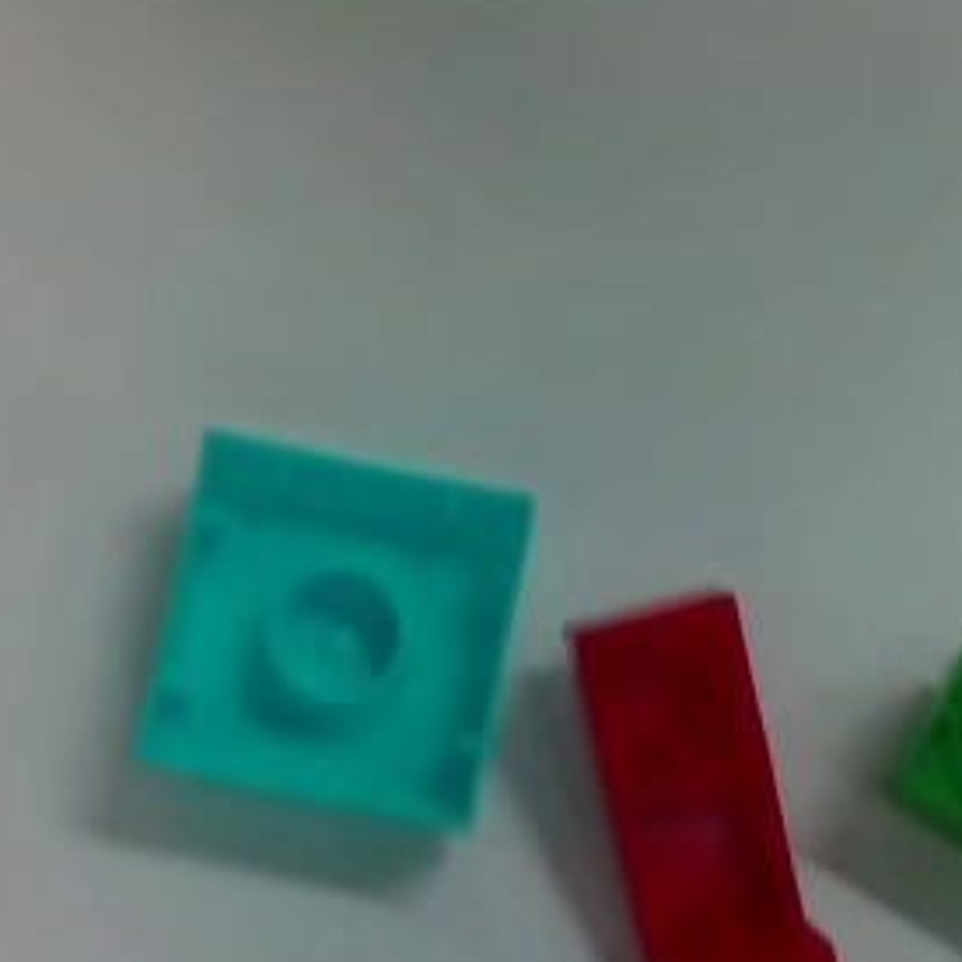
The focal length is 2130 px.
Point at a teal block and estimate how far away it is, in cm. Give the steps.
Pixel: (341, 617)
Opposite edges: (173, 597), (505, 666)
Apparent size = sqrt((505 - 173)^2 + (666 - 597)^2) = 339 px
Actual size ≈ 3.1 cm
Distance = focal length * actual size / apparent size = 2130 * 3.1 / 339 = 19.5 cm
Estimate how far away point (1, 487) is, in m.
0.205
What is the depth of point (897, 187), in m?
0.212
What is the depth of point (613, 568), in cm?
20.6
